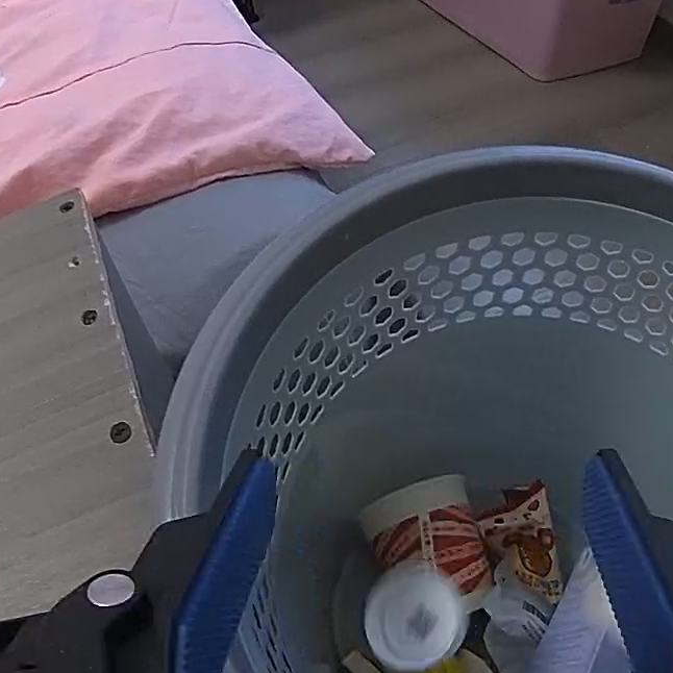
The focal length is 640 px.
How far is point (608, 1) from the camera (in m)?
1.328
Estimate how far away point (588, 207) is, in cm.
25.0
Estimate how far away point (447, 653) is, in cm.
30.5
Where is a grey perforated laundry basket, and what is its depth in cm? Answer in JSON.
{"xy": [491, 316], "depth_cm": 29.4}
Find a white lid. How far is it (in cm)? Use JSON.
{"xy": [416, 617], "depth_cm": 31.7}
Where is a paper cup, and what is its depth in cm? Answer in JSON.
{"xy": [422, 522], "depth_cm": 34.8}
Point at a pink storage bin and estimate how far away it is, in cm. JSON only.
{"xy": [567, 0], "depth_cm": 126.7}
